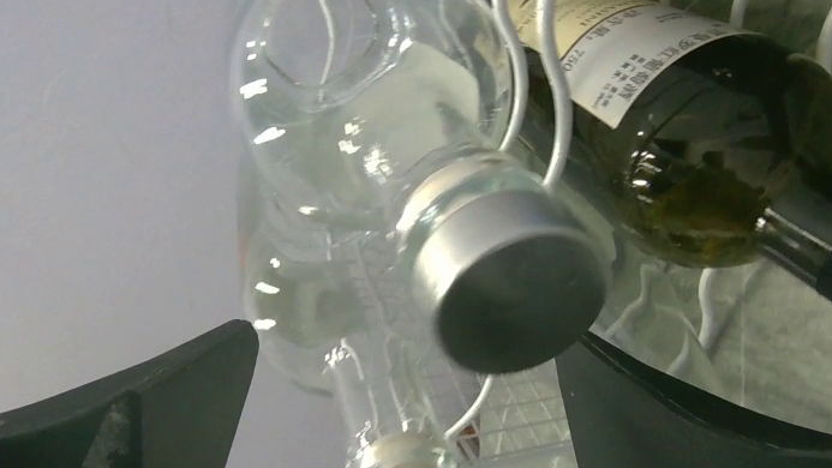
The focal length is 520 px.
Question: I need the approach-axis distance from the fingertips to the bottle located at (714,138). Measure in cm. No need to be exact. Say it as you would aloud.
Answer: four centimetres

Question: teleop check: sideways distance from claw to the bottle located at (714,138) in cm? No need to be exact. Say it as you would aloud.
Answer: right by nine centimetres

